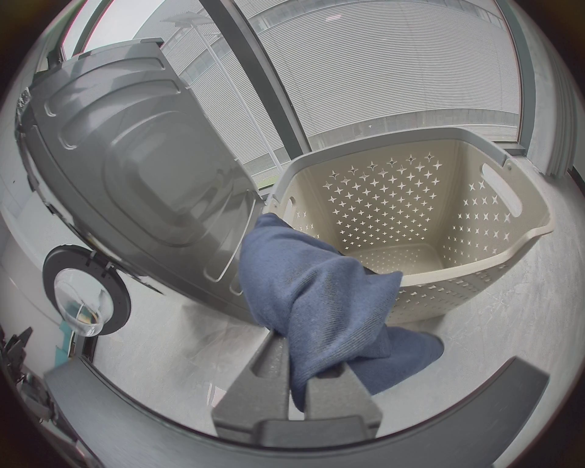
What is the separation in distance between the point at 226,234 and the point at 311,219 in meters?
0.21

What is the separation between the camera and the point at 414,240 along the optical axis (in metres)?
0.40

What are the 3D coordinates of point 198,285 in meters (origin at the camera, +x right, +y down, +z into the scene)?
(-0.194, 0.108, 0.284)

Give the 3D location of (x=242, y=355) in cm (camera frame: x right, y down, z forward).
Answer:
(-16.7, 40.3, 42.6)

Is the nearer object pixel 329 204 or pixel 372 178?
pixel 372 178

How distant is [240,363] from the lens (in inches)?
16.15

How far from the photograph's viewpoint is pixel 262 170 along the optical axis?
2.836 feet

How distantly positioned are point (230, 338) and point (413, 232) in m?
0.68

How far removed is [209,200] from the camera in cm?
33.9

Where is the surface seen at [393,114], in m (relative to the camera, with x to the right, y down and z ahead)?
(0.430, -0.514, 0.509)

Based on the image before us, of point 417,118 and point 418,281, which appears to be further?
point 417,118

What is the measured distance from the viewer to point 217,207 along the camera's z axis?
1.169ft

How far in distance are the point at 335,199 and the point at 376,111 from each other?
1.770ft

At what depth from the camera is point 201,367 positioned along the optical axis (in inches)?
17.18

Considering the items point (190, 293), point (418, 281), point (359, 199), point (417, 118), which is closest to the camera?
point (418, 281)

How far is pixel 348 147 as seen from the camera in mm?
264

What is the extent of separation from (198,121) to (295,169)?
11.41 inches

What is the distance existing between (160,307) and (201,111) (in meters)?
1.09

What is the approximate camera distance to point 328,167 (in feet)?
0.98

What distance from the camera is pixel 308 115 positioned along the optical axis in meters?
0.60

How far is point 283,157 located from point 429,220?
2.278 feet

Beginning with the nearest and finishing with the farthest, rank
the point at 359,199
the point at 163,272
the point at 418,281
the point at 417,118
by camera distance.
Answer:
the point at 418,281, the point at 163,272, the point at 359,199, the point at 417,118
